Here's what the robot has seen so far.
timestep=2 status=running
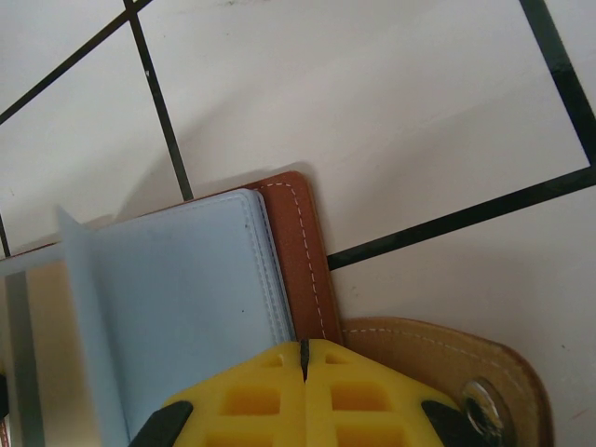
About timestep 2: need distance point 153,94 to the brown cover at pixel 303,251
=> Somewhere around 73 mm.
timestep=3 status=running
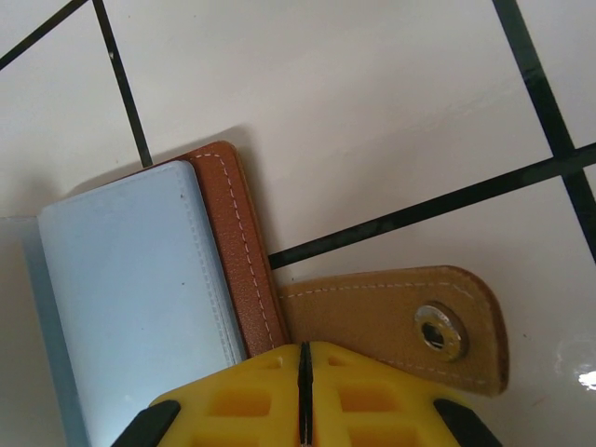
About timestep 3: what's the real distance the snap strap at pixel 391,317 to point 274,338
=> 29 mm or so.
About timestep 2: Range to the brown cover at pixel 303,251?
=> 96 mm from the camera.
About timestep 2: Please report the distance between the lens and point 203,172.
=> I'd say 112 mm.
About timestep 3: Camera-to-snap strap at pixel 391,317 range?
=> The camera is 85 mm from the snap strap at pixel 391,317.
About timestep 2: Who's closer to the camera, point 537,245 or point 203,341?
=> Point 537,245 is nearer the lens.
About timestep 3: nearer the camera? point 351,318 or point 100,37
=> Looks like point 351,318.
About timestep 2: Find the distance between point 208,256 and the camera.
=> Roughly 103 mm.
